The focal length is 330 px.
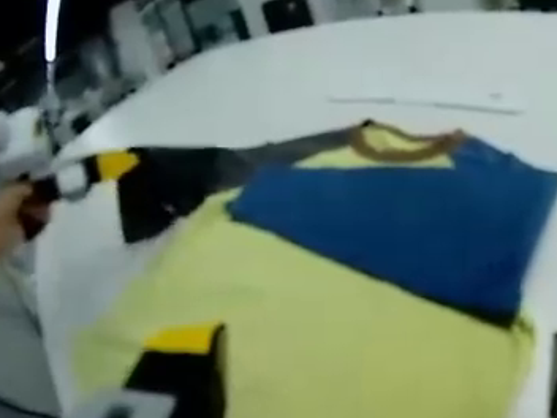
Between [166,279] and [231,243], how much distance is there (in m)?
0.08

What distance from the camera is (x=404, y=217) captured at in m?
0.25

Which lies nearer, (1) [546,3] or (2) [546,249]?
(2) [546,249]

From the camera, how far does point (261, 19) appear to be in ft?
9.33

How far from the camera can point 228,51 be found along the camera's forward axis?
54.24 inches

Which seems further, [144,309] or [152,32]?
[152,32]

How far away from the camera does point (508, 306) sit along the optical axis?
0.15 meters

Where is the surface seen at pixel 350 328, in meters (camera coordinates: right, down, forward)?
(0.043, 0.078, 0.204)

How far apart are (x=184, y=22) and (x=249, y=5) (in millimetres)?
2699

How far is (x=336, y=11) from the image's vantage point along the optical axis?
8.177 feet

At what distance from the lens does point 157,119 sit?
0.89 meters

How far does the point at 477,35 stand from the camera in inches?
19.11

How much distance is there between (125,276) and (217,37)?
5.17 meters

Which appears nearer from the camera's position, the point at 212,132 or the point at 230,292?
the point at 230,292

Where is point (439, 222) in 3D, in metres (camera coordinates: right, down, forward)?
(0.120, 0.012, 0.230)

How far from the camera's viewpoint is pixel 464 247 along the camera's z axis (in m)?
0.20

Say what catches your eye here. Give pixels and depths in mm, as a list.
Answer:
- shirt (337,306): 220 mm

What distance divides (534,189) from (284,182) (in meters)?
0.24
